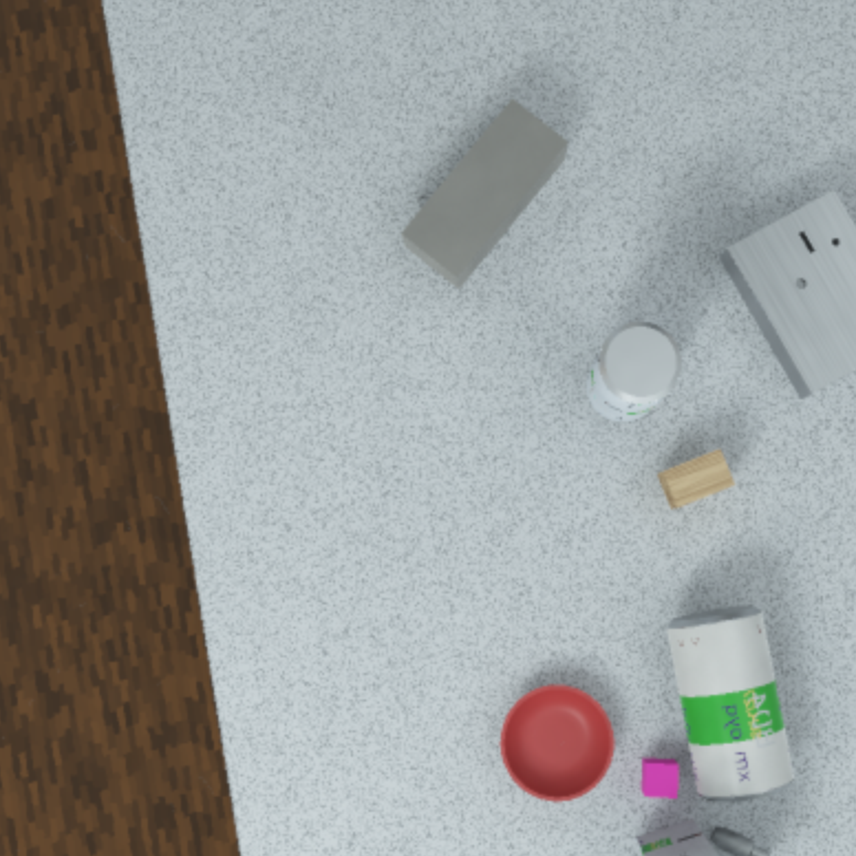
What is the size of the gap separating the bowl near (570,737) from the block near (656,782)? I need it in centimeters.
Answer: around 2.3 cm
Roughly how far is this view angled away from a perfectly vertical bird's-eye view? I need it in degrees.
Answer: around 6°
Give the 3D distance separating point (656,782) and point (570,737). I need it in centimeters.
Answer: around 6.7 cm
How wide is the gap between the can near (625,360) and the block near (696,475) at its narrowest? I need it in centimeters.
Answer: around 4.2 cm
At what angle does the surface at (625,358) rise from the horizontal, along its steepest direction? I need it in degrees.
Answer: around 0°
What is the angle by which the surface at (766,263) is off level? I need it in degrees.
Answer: around 0°
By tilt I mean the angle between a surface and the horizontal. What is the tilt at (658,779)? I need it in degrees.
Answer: around 1°
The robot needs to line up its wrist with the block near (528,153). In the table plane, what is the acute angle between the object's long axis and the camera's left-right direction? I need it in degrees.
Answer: around 51°
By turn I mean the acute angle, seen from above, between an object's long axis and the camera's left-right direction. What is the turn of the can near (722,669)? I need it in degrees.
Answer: around 80°
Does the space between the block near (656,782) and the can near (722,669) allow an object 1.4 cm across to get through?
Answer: no
